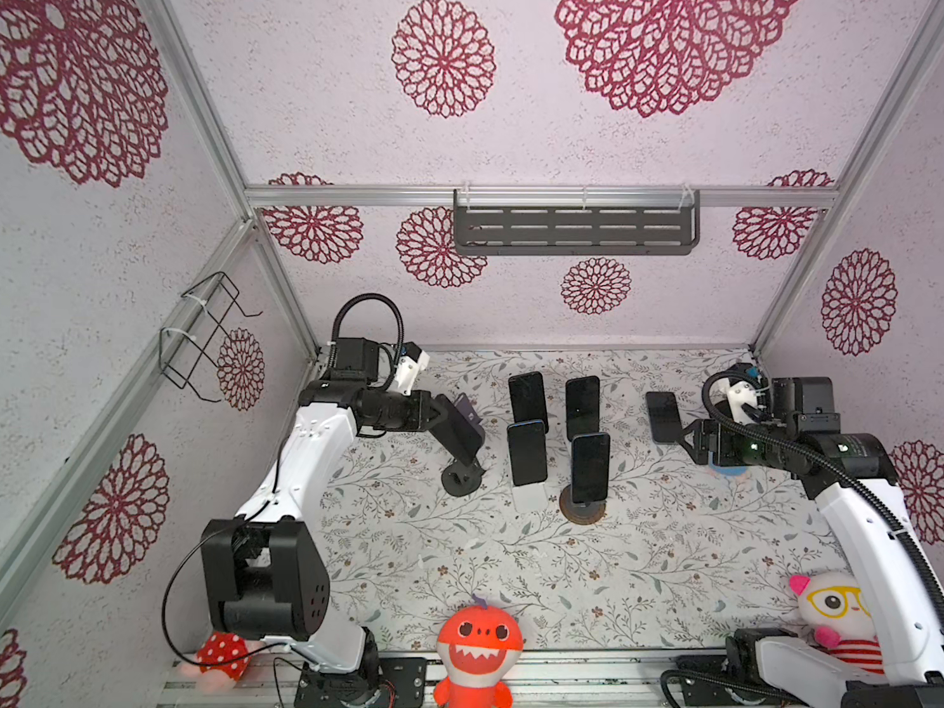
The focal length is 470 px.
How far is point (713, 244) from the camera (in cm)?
105.9
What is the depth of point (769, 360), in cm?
126.7
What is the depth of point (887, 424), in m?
0.86
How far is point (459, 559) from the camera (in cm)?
88.6
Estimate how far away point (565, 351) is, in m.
1.25
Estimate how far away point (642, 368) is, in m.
1.20
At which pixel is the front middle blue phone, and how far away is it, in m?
(527, 440), 0.880 m
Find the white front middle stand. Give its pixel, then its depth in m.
(531, 498), 0.958 m
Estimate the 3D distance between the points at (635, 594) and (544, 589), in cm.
16.4
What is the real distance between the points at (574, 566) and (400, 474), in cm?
40.4
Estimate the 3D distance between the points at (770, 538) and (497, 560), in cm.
52.9
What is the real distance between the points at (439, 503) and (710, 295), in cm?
81.7
